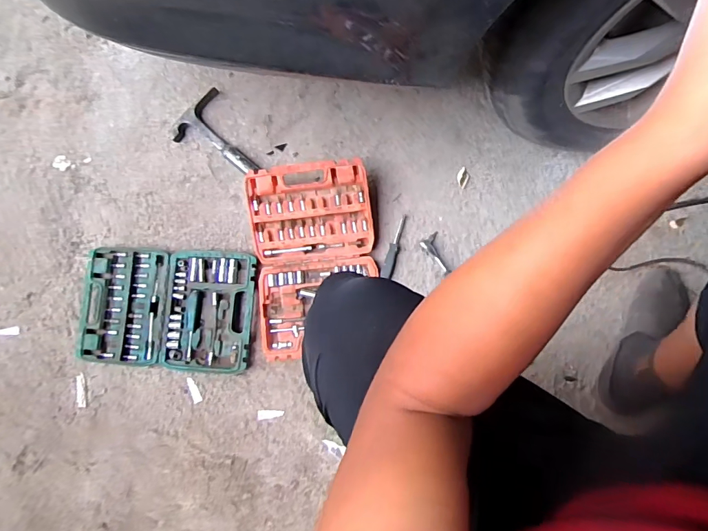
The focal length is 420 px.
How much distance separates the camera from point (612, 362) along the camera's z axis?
75.8cm

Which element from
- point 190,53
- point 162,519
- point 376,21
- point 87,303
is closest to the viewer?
point 376,21

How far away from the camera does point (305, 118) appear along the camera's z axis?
0.960 metres

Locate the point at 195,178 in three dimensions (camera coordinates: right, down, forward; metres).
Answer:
(-0.369, -0.204, 1.000)

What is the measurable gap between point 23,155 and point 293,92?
0.701 meters

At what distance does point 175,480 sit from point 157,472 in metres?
0.043

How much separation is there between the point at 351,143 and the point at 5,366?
94.4 centimetres

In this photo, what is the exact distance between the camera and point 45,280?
1.068 m

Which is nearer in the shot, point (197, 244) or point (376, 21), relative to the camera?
point (376, 21)

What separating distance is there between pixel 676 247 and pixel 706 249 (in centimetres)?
5.0

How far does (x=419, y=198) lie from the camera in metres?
0.892

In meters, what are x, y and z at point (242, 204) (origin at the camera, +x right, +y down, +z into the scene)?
(-0.245, -0.136, 0.947)

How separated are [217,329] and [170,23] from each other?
582 millimetres

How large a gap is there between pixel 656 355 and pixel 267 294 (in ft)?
2.329

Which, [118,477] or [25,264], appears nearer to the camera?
[118,477]

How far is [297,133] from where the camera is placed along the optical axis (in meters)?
0.960

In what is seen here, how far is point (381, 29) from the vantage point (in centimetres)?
44.2

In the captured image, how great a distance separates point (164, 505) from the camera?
90.2 cm

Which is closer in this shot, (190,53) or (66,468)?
(190,53)

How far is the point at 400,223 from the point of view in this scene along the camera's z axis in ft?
2.926

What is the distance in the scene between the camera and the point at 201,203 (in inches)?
38.52

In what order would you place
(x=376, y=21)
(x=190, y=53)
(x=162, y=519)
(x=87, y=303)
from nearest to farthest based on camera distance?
(x=376, y=21) → (x=190, y=53) → (x=162, y=519) → (x=87, y=303)

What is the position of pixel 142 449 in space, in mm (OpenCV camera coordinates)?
(-451, 395, 925)
